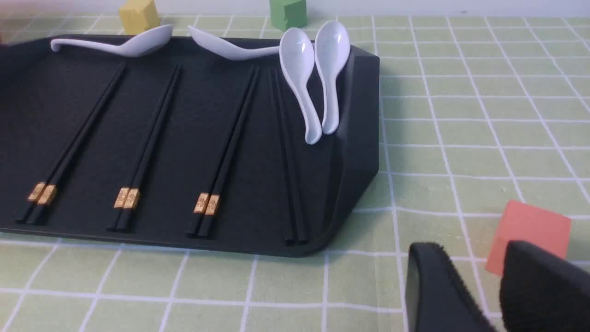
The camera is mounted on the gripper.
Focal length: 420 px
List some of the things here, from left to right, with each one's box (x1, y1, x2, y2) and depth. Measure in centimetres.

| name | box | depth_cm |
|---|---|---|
| black tray | [0, 37, 379, 256] | 33.7 |
| black chopstick | [15, 62, 126, 224] | 34.4 |
| white spoon | [50, 24, 173, 57] | 49.1 |
| black chopstick | [186, 65, 259, 237] | 32.8 |
| white spoon | [188, 26, 279, 60] | 47.6 |
| black chopstick | [268, 71, 295, 245] | 30.4 |
| black chopstick | [273, 70, 308, 244] | 34.4 |
| white spoon | [279, 28, 322, 145] | 45.4 |
| white spoon | [315, 21, 350, 135] | 46.3 |
| red block | [485, 200, 571, 276] | 26.1 |

